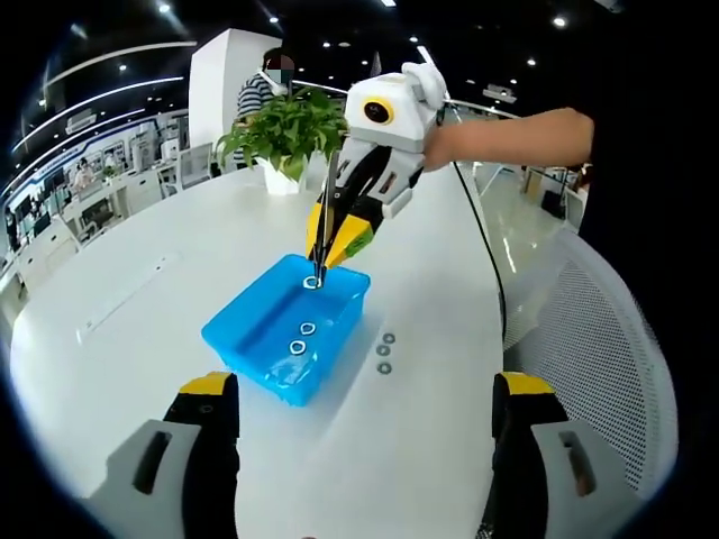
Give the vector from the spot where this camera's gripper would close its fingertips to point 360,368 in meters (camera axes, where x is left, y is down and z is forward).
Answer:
(0.007, 0.045, 0.119)

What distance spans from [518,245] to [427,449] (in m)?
2.77

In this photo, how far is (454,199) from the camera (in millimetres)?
776

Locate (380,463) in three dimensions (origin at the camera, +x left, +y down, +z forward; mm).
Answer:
(-15, 164, 151)

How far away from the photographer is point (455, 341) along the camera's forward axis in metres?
0.27

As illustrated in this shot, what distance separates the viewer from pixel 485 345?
0.26 metres

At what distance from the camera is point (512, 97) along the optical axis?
11.474 feet

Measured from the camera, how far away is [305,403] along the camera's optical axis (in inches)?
7.51

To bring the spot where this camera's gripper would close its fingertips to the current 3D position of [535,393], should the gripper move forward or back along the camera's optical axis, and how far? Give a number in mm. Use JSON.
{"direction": "back", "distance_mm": 47}

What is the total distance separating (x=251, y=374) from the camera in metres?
0.18

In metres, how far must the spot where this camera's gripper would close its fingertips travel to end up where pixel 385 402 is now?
0.11

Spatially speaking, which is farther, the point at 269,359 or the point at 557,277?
the point at 557,277

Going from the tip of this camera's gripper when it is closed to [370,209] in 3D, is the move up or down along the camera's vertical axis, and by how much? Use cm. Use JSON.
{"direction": "up", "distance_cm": 10.8}

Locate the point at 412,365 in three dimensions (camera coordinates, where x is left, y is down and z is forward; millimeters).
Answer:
(-55, 104, 241)

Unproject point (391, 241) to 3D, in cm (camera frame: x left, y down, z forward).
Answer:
(-5.7, -5.6, 46.9)

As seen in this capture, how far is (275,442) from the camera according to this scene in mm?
157

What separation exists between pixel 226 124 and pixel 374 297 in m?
3.28

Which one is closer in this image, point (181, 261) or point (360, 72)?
point (181, 261)

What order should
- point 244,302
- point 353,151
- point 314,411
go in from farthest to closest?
point 244,302 → point 353,151 → point 314,411

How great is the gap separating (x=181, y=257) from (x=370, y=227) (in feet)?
1.36

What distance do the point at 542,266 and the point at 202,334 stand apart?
449 millimetres

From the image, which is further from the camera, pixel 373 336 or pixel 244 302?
pixel 373 336

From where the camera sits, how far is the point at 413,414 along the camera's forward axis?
19.2 cm

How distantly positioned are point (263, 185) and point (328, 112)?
0.38 meters

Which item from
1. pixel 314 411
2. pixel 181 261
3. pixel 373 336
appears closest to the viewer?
pixel 314 411

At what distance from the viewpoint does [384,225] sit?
0.53 metres

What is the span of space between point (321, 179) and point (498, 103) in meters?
5.93
